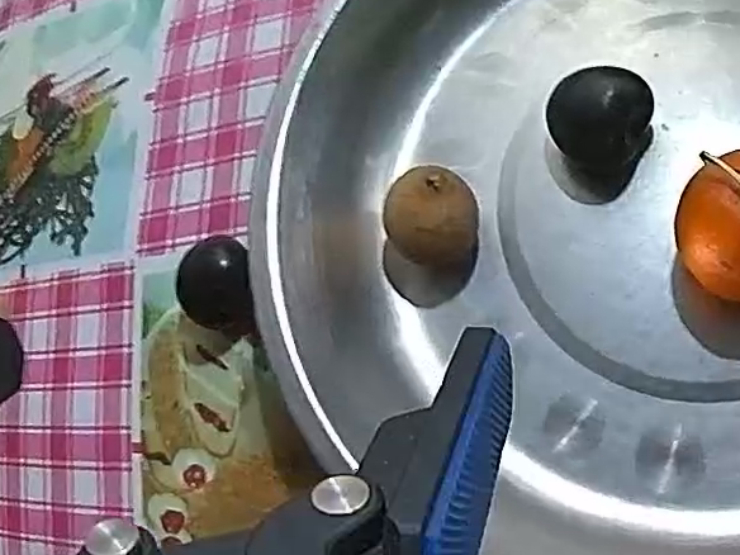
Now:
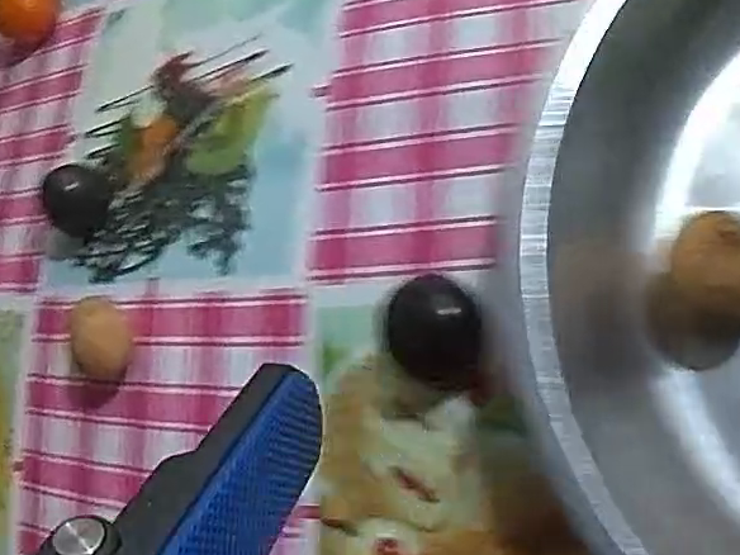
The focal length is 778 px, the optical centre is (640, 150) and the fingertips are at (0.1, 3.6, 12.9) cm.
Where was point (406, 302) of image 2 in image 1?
[192, 262]
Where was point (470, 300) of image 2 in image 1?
[243, 256]
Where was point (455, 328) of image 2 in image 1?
[229, 280]
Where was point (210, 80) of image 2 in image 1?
[69, 95]
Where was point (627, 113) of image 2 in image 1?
[361, 90]
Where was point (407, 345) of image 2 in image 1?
[194, 297]
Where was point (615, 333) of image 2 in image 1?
[346, 278]
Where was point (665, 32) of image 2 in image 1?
[397, 19]
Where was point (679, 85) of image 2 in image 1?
[414, 64]
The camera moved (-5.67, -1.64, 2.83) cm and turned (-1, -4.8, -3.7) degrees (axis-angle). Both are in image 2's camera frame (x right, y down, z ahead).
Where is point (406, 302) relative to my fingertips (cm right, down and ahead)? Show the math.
Same point in image 1: (192, 262)
Lens distortion: too large to triangulate
Depth: about 17.5 cm
Right of the camera: about -5.5 cm
Down from the camera: about 3.6 cm
From the fingertips = (right, down, depth) - fingertips = (-5.5, 3.6, 17.5) - (0.1, 3.6, 12.9) = (-5.6, 0.0, 4.6) cm
Would the fingertips close on that exact spot? no
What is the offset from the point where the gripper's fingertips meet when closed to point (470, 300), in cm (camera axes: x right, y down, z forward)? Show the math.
Same point in image 1: (243, 256)
Lens distortion: too large to triangulate
Depth: about 17.6 cm
Right of the camera: about -4.0 cm
Down from the camera: about 3.5 cm
From the fingertips = (right, down, depth) - fingertips = (-4.0, 3.5, 17.6) - (0.1, 3.6, 12.9) = (-4.1, -0.1, 4.7) cm
Would the fingertips close on that exact spot? no
